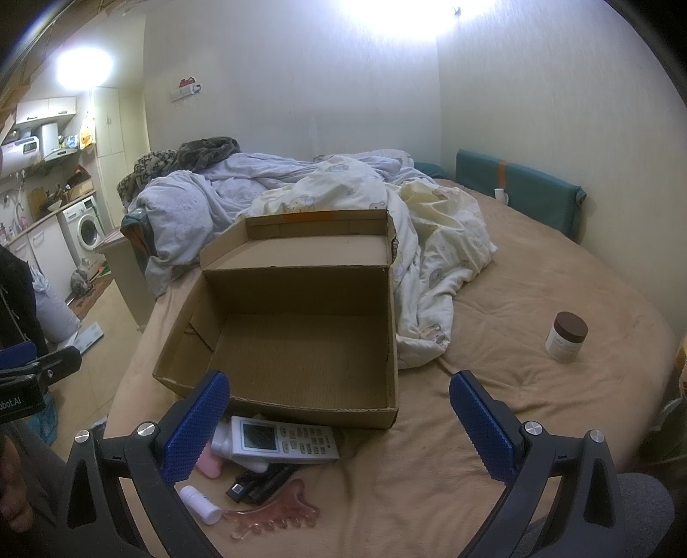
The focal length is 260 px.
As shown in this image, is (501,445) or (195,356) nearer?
(501,445)

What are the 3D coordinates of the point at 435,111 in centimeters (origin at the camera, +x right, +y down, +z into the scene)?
(69.2, -137.2, 150.7)

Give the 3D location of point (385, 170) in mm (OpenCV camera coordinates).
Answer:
(176, -507, 959)

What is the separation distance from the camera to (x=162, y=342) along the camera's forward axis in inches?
16.74

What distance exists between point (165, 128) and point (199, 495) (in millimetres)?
2049

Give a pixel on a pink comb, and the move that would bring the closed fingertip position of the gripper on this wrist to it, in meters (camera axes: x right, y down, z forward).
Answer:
[278, 511], offset (-0.067, 0.188, 0.074)

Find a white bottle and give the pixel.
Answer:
(199, 504)

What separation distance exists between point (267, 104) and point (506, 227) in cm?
158.2

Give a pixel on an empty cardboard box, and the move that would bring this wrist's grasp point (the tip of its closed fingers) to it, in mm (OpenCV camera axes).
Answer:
(300,344), offset (-63, 34, 263)

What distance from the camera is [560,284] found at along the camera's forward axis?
505 millimetres

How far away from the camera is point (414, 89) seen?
140.1 cm

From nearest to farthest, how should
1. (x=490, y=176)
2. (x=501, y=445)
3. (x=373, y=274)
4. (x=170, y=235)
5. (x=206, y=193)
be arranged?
1. (x=501, y=445)
2. (x=373, y=274)
3. (x=170, y=235)
4. (x=206, y=193)
5. (x=490, y=176)

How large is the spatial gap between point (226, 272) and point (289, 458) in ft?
0.888

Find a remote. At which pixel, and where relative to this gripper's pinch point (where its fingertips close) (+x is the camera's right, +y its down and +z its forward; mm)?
(281,442), offset (-64, 115, 114)

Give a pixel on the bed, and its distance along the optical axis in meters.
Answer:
(530,383), 0.302 meters

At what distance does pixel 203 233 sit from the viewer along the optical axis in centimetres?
62.5

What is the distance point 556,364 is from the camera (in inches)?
12.36

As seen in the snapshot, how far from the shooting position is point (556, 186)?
2.502 feet

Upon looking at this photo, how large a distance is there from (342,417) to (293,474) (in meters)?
0.096

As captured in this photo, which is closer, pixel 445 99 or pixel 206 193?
pixel 206 193

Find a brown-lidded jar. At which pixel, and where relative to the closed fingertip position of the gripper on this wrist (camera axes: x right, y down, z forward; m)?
[566, 336], offset (0.357, 0.026, 0.174)

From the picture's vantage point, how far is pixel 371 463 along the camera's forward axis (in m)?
0.253

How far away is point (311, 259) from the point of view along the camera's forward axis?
14.82 inches
